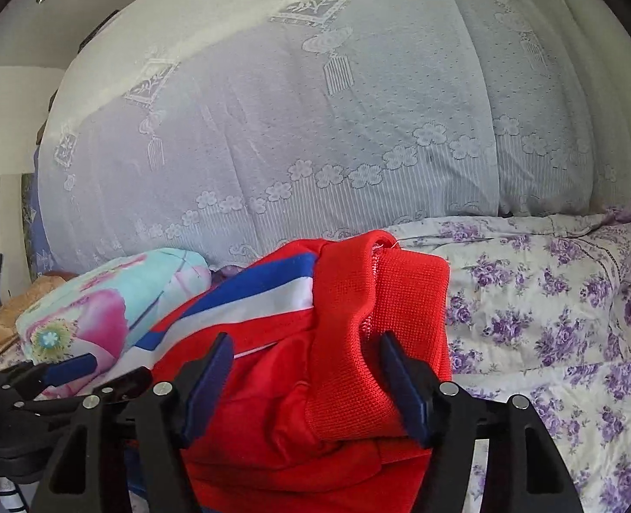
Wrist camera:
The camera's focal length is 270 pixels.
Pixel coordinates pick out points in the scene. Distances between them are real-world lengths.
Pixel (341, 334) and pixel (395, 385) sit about 0.029 meters from each other.
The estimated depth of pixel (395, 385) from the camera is 0.081 meters.
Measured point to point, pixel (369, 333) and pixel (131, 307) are 0.420 meters apart.
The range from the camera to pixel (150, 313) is 0.393 meters.
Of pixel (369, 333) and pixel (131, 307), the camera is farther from pixel (131, 307).
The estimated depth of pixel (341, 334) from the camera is 0.100 meters.
